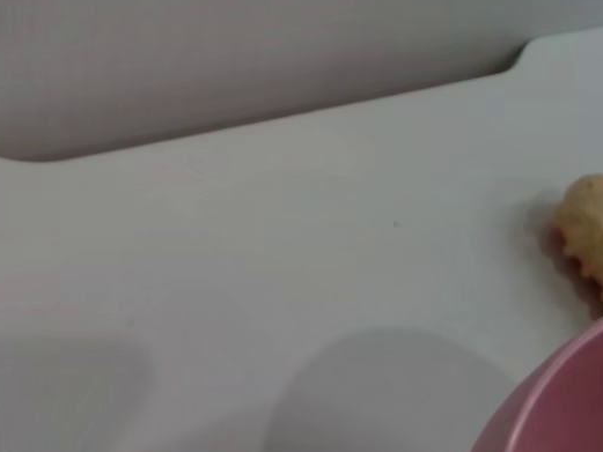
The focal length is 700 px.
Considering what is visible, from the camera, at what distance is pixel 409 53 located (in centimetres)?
44.0

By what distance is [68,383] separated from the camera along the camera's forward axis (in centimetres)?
26.3

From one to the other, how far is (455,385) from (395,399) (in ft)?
0.103

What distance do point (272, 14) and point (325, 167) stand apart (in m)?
0.082

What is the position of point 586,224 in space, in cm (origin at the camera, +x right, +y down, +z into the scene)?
(14.2, -0.1, 36.2)

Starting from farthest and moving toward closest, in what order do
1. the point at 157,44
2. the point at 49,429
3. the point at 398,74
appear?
the point at 398,74 → the point at 157,44 → the point at 49,429

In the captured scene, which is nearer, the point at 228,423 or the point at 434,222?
the point at 228,423

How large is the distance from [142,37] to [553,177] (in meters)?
0.249

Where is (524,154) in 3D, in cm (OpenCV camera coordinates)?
(13.3, -4.3, 42.7)

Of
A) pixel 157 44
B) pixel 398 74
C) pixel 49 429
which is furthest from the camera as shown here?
pixel 398 74

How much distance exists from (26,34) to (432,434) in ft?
0.770

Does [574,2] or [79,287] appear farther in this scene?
[574,2]

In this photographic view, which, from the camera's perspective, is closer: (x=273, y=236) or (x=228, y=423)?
(x=228, y=423)

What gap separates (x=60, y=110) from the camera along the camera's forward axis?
330 mm

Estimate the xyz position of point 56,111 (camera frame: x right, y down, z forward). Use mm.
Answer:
(-116, -54, 329)

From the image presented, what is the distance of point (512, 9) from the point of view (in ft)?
1.506

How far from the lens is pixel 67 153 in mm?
356

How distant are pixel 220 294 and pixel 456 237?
134 millimetres

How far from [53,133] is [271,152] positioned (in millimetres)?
108

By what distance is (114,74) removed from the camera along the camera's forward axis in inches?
12.92

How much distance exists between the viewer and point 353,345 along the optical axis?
0.312m

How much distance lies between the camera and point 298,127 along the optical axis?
38.3cm

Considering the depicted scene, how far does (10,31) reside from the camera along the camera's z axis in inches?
11.05
